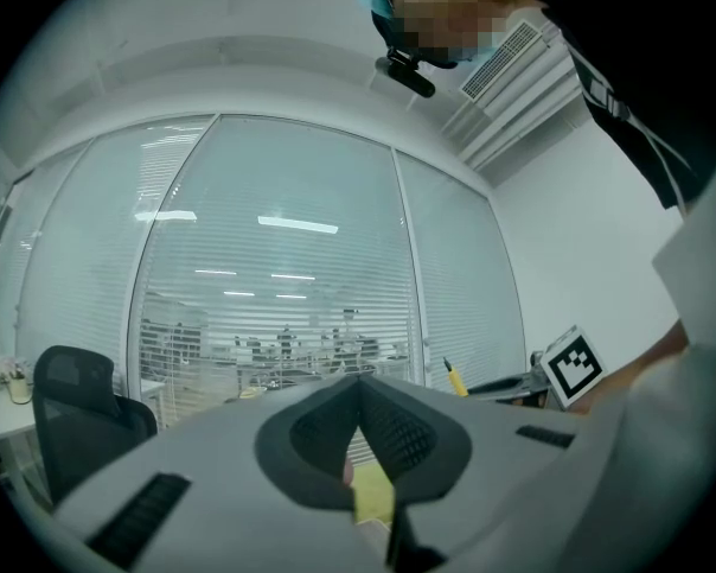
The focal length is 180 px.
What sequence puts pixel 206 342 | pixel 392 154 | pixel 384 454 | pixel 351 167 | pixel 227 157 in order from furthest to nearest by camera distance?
pixel 392 154, pixel 351 167, pixel 227 157, pixel 206 342, pixel 384 454

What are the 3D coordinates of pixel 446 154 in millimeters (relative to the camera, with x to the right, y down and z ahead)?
(663, -990, 1090)

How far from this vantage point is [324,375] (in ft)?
1.668

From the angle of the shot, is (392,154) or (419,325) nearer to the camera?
(419,325)

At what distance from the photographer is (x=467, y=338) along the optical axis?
0.752 metres

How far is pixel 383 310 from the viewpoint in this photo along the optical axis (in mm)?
632

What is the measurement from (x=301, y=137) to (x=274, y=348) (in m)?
0.908

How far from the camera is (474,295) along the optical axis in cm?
83.1

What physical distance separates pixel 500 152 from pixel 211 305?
1900 millimetres

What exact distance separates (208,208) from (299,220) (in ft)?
1.065

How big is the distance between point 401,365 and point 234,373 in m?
0.547

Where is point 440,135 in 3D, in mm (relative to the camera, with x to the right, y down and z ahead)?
(695, -1272, 1171)

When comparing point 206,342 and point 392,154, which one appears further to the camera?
point 392,154

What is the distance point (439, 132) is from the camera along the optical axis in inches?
46.90

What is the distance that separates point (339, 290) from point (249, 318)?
29.2cm

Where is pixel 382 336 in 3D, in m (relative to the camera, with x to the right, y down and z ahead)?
(0.085, 0.175, 0.610)

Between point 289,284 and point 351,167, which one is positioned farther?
point 351,167

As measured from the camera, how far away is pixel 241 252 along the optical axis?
49.3 centimetres

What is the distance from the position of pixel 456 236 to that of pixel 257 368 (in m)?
1.058

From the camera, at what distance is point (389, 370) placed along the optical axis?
59.1 centimetres

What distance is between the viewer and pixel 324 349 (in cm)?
52.7

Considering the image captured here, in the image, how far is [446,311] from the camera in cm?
73.5

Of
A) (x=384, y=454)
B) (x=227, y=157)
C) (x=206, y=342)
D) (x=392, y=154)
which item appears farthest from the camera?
(x=392, y=154)
